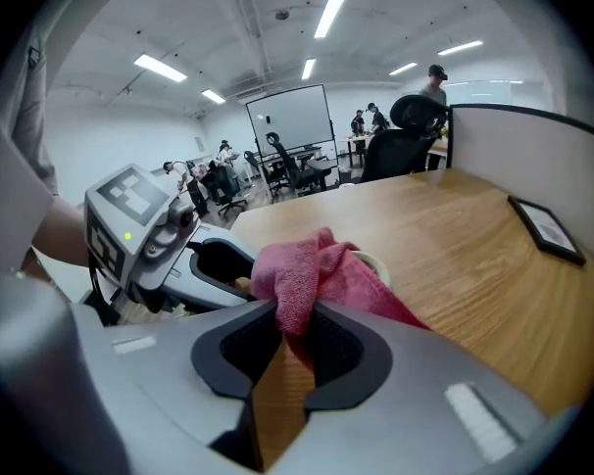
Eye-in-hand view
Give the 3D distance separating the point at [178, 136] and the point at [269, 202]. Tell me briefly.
Roughly 3.89 meters in a straight line.

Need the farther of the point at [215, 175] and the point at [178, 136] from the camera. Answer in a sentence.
The point at [178, 136] lies farther out.

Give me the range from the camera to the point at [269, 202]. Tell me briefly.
Around 2.92 meters.

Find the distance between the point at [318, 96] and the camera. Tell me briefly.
1.70 meters, roughly.

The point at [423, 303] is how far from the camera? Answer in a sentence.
The camera is 0.12 meters from the point at [423, 303].

